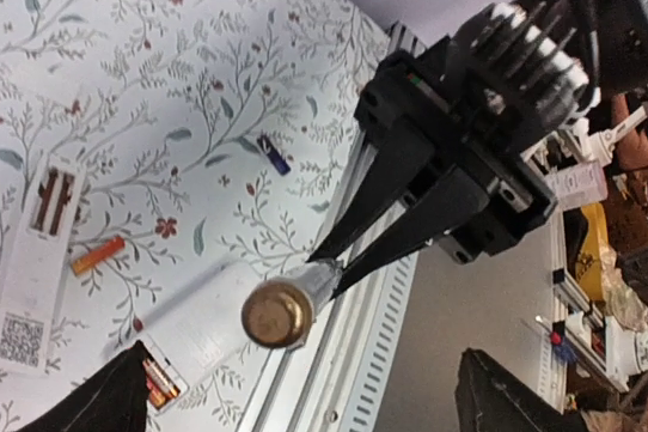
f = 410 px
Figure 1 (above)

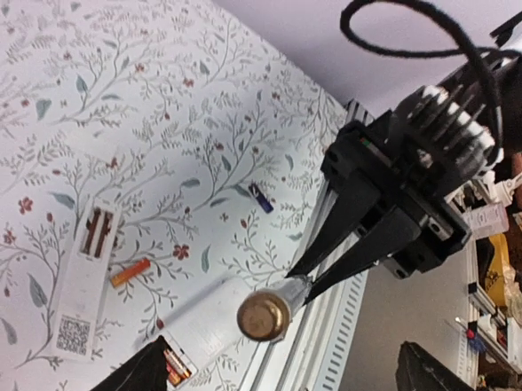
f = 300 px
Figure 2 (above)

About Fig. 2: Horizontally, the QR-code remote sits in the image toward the left.
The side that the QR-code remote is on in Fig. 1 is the left.
